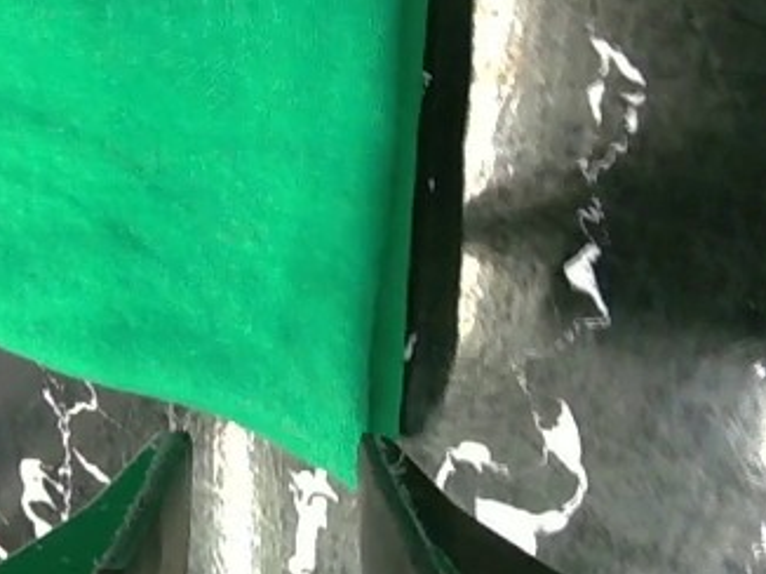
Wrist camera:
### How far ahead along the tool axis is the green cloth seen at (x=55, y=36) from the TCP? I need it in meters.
Measured along the approach axis, the fingertips are short of the green cloth seen at (x=55, y=36) by 0.074 m.

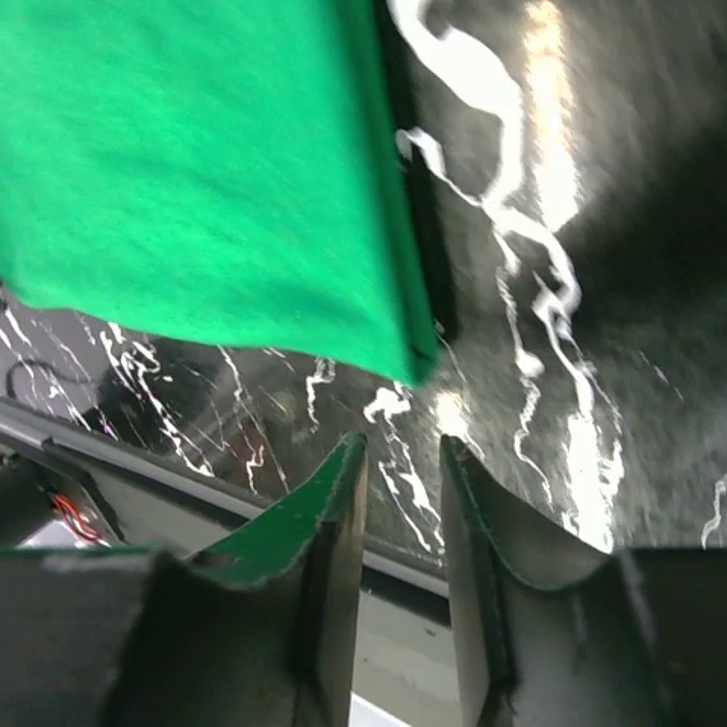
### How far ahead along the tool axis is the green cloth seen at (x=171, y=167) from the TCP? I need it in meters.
Measured along the approach axis, the fingertips are short of the green cloth seen at (x=171, y=167) by 0.075 m.

